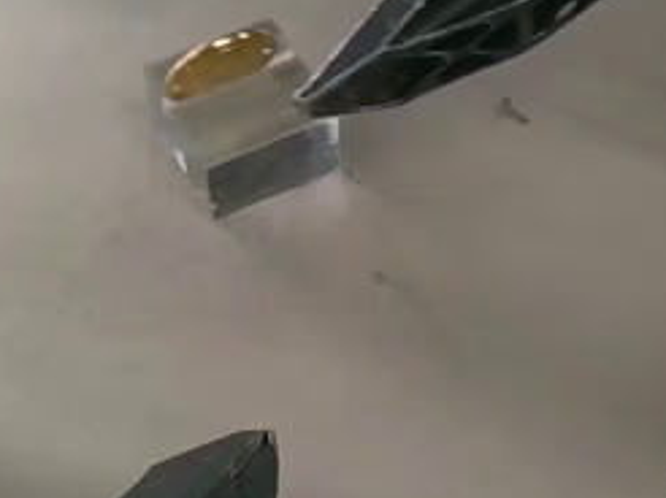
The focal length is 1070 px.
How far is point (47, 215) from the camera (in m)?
0.222
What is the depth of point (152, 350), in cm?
20.8
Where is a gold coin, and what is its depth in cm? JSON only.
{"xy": [236, 55], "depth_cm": 21.6}
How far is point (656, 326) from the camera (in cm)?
21.5
